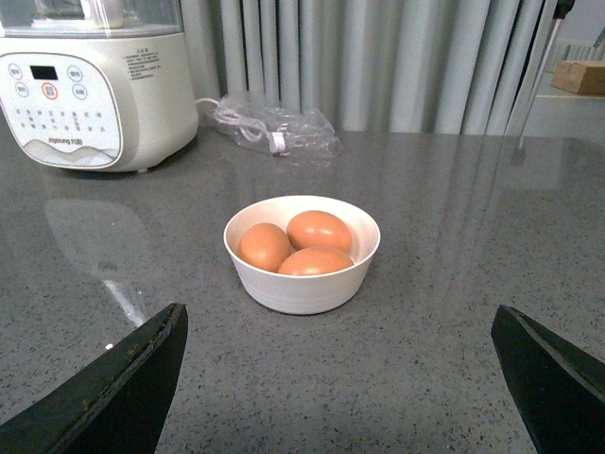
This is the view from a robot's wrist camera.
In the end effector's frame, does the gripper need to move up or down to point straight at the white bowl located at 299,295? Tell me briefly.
Go down.
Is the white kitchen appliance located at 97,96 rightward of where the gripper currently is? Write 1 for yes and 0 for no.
0
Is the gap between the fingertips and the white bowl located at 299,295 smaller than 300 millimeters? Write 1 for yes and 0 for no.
1
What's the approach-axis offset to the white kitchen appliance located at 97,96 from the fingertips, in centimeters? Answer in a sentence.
Projected onto the approach axis, the distance from the fingertips to the white kitchen appliance located at 97,96 comes to 36.8 centimeters.
